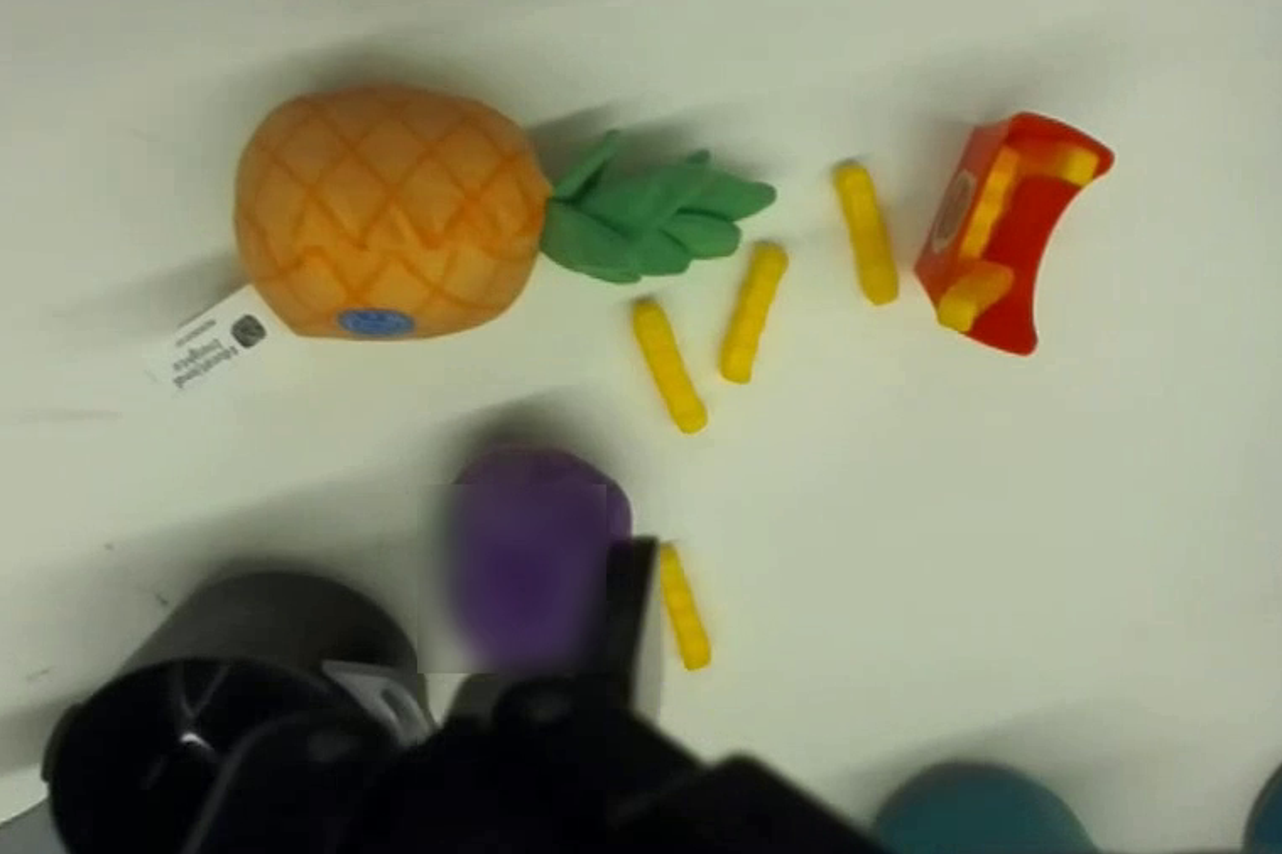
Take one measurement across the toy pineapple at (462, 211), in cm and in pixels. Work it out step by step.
True size ≈ 16.9 cm
Edge pixels: (235, 211), (755, 211)
Apparent size = 755 − 235 = 520 px
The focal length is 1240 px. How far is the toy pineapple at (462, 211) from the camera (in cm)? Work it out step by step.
Depth = focal length × true size ÷ apparent size = 1240 × 16.9 ÷ 520 = 40.3 cm
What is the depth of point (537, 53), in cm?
43.8
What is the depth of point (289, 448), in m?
0.470
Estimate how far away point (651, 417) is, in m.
0.484
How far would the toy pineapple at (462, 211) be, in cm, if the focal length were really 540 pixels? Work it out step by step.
Depth = focal length × true size ÷ apparent size = 540 × 16.9 ÷ 520 = 17.6 cm
